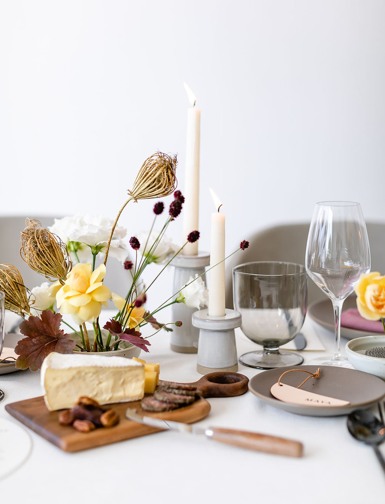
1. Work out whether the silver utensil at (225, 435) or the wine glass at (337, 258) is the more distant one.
The wine glass.
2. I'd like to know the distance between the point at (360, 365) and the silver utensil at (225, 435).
0.230 m.
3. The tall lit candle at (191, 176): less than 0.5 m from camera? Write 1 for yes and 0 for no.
0
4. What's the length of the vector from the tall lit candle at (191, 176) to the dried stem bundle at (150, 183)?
0.191 m.
